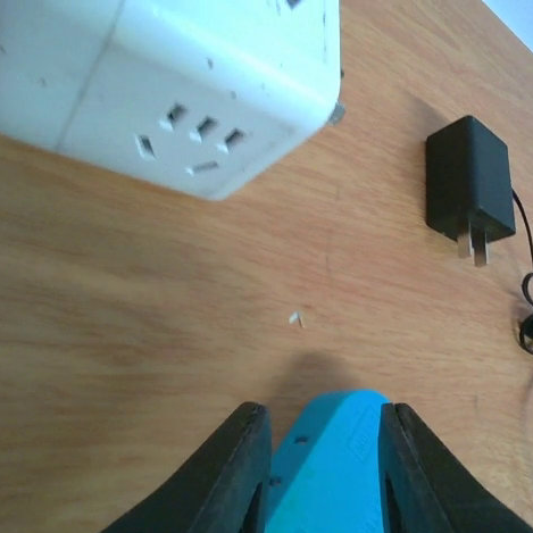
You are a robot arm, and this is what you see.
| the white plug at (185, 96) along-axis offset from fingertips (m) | 0.015 |
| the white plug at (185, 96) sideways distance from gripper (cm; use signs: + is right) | -2.6 |
